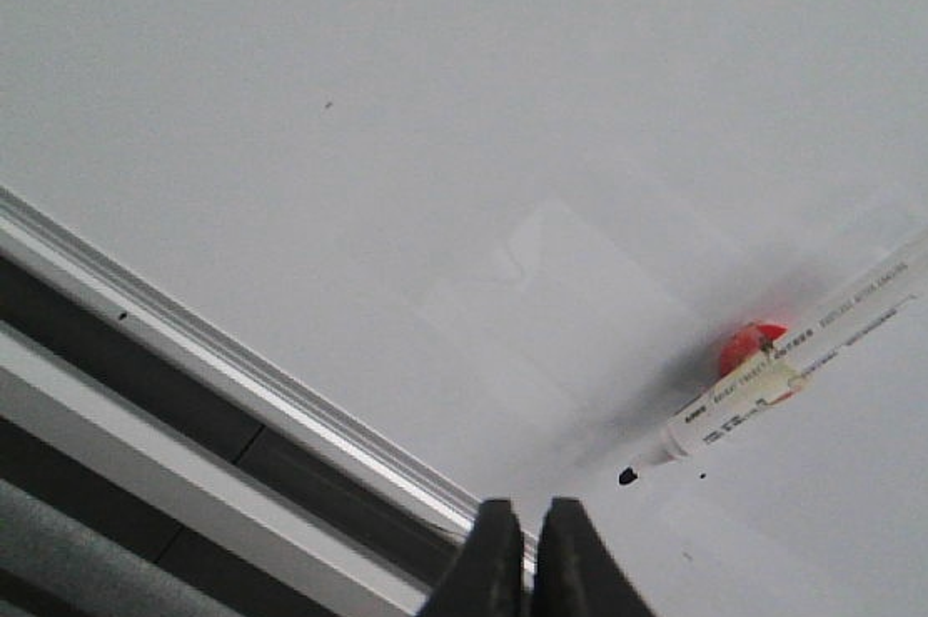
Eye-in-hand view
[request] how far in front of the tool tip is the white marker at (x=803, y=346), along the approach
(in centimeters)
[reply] 13.2 cm forward.
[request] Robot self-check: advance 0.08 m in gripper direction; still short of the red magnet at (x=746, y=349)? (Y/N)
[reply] Y.
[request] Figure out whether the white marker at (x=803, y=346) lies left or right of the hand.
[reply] The white marker at (x=803, y=346)? right.
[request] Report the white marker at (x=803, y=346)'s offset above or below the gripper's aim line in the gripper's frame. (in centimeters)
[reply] Move 2.1 cm down.
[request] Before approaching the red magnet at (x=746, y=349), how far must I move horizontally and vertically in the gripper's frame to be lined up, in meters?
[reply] Shift 0.070 m right and 0.027 m down.
